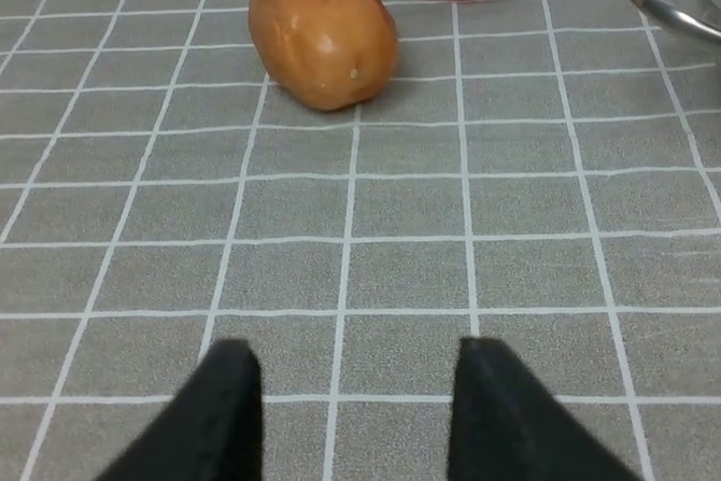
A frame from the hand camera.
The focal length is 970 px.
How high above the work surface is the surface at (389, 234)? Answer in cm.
0.0 cm
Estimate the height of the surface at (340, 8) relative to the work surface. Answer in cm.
5.1 cm
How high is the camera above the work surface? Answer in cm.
24.9 cm
